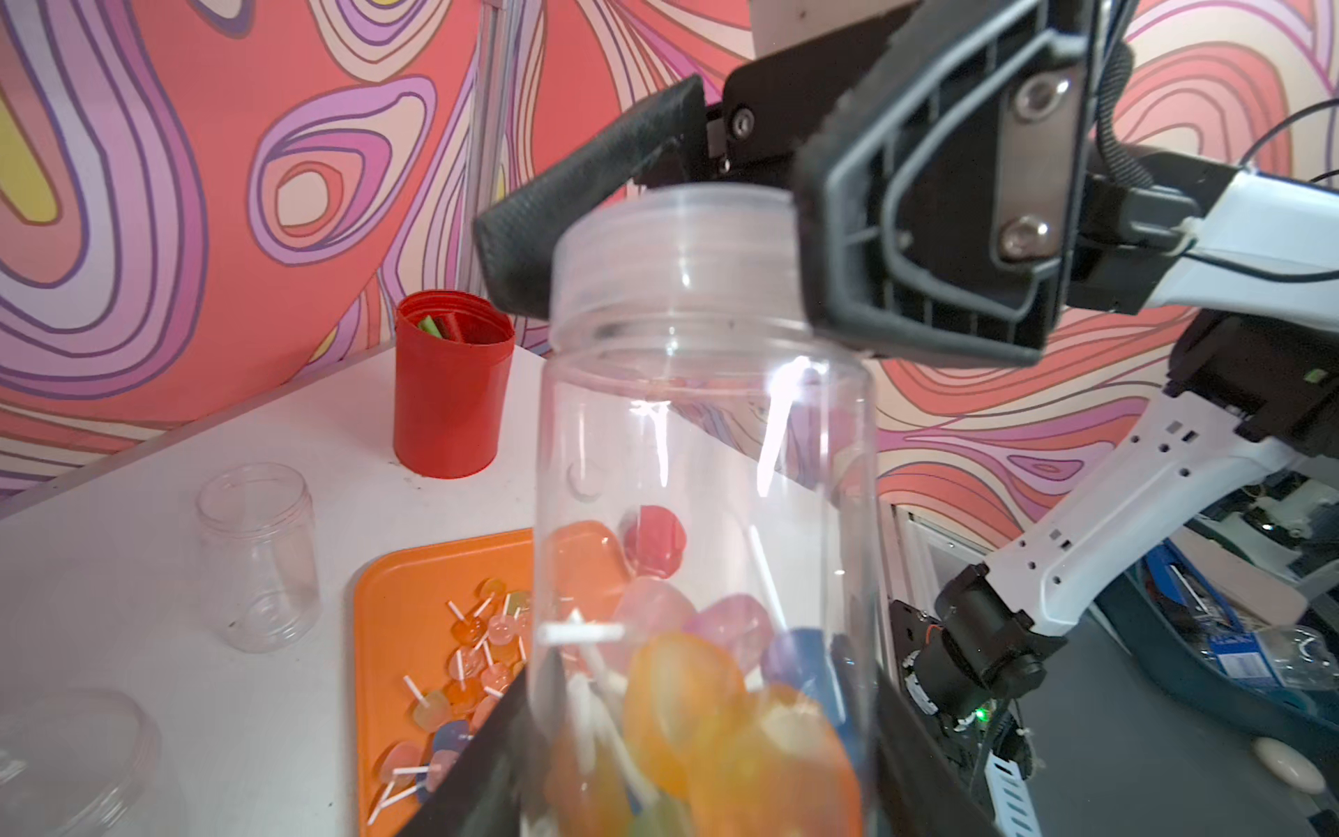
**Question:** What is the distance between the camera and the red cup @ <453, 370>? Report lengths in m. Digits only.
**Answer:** 0.437

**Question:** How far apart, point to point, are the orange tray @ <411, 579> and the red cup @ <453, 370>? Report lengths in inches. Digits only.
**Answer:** 6.9

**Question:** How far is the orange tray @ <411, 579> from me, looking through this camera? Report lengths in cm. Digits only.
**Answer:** 39.6

